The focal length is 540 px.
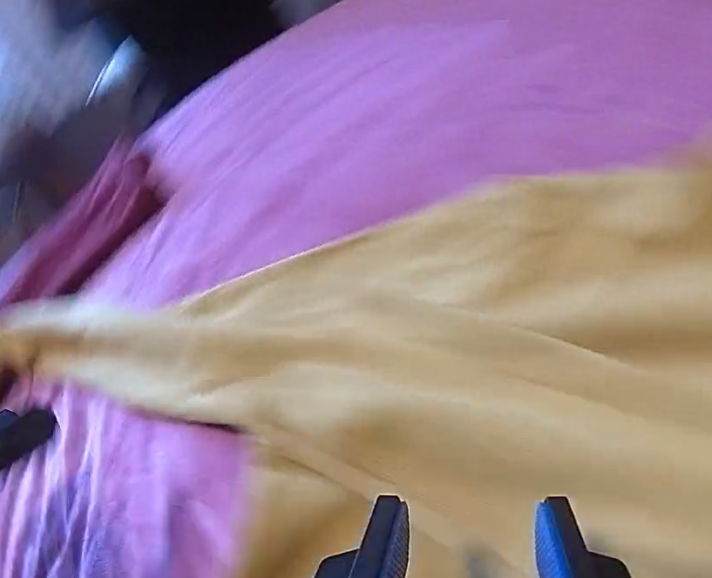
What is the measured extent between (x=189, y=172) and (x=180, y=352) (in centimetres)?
33.4

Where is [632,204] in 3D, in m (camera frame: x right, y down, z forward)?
(0.121, -0.042, 0.217)

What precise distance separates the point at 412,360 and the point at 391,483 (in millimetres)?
52

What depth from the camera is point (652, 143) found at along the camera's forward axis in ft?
0.981

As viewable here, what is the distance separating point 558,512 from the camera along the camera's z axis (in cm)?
10.1

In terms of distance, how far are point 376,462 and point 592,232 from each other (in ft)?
0.448

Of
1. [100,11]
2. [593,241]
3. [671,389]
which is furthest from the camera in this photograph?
[100,11]

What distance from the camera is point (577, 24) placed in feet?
1.528

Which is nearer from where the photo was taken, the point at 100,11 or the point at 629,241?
the point at 629,241

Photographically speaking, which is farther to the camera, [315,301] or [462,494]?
[315,301]

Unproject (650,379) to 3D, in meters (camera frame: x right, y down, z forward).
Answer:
(0.100, 0.029, 0.161)

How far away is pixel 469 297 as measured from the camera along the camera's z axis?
22.8 cm

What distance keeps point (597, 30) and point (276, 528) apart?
1.649 feet

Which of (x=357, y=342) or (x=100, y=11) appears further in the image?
(x=100, y=11)

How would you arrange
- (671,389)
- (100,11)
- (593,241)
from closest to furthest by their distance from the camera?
(671,389) → (593,241) → (100,11)

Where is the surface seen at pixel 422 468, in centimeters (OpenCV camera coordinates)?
(2.2, 6.2, 17.6)

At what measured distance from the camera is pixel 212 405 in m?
0.251

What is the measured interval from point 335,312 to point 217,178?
317 millimetres

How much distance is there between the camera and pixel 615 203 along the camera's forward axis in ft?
0.728

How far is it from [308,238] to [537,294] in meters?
0.196

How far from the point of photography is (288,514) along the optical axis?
0.607 feet

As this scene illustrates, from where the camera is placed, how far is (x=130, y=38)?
32.82 inches

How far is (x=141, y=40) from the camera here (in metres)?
0.839
